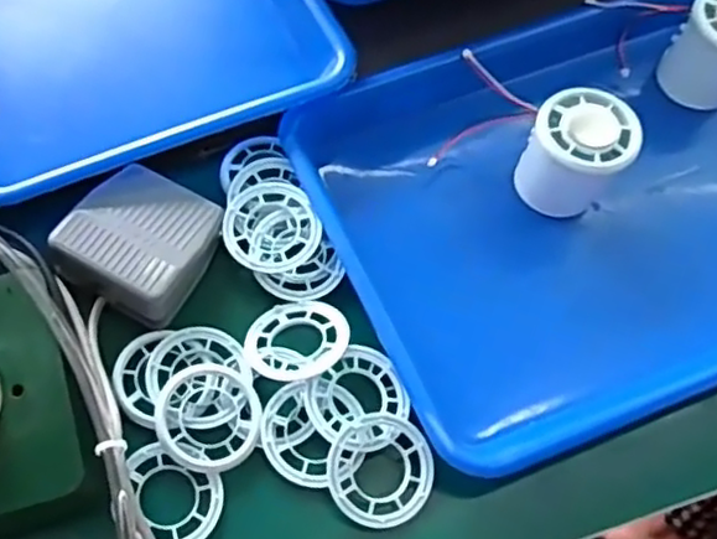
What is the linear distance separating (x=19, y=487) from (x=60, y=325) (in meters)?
0.08

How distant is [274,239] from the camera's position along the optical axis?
45.8cm

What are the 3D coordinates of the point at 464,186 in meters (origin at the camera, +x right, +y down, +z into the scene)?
(0.066, -0.052, 0.515)

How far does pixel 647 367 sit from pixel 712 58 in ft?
0.72

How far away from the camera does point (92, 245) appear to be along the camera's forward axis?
16.62 inches

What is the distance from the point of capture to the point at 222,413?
409 millimetres

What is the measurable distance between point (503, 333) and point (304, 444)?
0.451 ft

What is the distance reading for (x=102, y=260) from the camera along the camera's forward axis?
1.376 ft

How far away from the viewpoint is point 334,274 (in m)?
0.46

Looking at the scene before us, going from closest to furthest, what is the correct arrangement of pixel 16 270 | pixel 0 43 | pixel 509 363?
pixel 16 270
pixel 509 363
pixel 0 43

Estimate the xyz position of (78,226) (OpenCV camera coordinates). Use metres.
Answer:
(-0.160, -0.025, 0.426)

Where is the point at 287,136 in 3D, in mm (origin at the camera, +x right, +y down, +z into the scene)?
(-45, -81, 481)

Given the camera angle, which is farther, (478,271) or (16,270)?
(478,271)

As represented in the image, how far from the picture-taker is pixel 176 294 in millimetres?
430

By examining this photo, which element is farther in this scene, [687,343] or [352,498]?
[687,343]

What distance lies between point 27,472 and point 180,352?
0.11 m

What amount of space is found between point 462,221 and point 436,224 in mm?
17

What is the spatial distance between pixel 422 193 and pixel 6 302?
0.26 metres

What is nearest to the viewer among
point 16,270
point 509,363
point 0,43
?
point 16,270

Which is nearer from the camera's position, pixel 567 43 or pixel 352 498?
pixel 352 498

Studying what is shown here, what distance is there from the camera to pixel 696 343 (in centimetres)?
47.4

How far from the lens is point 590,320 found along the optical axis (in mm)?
483

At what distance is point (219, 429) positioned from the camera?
1.326 ft
